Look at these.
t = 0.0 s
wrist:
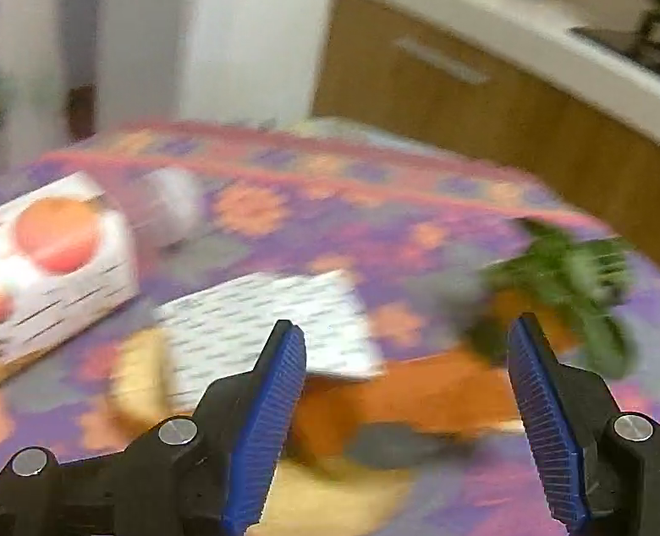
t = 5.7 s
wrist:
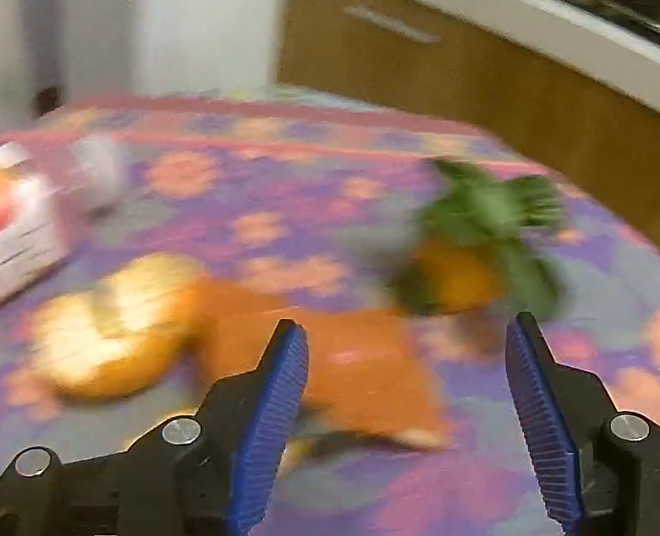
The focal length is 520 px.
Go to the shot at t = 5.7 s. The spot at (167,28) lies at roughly 624 millimetres from the camera.
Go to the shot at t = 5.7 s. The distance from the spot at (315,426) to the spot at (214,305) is 64 millimetres.
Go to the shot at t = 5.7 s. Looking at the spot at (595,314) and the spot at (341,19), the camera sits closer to the spot at (595,314).
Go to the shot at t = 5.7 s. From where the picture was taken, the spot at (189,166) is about 346 millimetres away.
